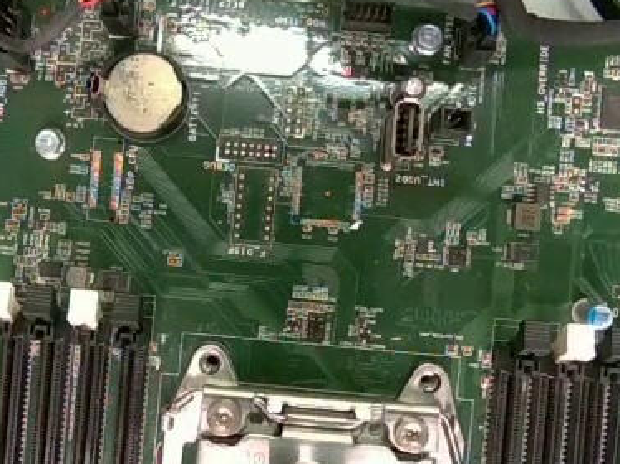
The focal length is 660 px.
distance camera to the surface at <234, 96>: 170 millimeters
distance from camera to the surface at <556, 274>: 173 millimeters
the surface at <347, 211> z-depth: 170 millimeters
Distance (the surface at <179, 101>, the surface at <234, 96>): 15 millimeters
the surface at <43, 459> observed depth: 158 millimeters
